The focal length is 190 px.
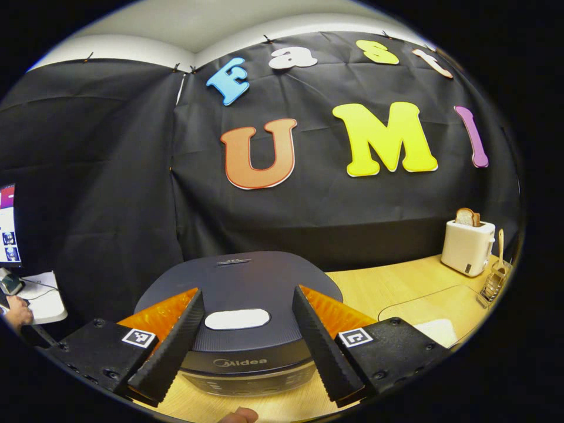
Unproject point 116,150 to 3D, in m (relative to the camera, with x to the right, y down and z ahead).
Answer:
(-0.691, -0.311, 0.520)

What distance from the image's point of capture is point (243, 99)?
667 millimetres

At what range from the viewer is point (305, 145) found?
0.600 m

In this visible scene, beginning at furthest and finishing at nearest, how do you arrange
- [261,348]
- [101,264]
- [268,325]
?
[101,264] > [268,325] > [261,348]

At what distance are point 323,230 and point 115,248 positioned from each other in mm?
804

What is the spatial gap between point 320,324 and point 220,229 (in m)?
0.654

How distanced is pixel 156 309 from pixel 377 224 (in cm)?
59.8

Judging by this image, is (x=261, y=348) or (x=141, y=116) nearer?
(x=261, y=348)

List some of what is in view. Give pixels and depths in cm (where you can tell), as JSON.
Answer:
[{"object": "wooden spoon", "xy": [500, 249]}, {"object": "chopstick holder", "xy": [493, 284]}, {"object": "toaster", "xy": [467, 247]}, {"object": "closed rice cooker", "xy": [239, 282]}, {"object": "table", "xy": [383, 288], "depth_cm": 42.0}]

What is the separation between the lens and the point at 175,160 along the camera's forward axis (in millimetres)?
705

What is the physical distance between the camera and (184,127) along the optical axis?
713 millimetres

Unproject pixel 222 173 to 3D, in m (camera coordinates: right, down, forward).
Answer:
(-0.222, -0.166, 0.672)

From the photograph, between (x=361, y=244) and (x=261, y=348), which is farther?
(x=361, y=244)

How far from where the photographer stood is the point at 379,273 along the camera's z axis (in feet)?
1.693

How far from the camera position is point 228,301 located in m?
0.146

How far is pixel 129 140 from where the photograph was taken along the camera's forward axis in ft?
1.840

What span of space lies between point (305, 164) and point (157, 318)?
0.601 m

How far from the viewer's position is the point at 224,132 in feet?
2.253
